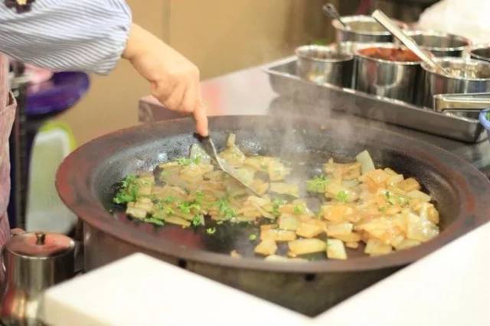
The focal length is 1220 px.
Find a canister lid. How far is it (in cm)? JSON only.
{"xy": [40, 245], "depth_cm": 155.7}
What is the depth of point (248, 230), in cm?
171.7
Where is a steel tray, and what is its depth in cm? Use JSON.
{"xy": [371, 105], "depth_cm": 208.4}
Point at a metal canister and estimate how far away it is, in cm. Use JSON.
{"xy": [439, 42], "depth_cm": 233.9}
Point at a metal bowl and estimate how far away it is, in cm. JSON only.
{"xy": [362, 30], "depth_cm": 245.5}
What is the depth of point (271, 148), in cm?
194.6
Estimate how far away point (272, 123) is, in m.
1.938
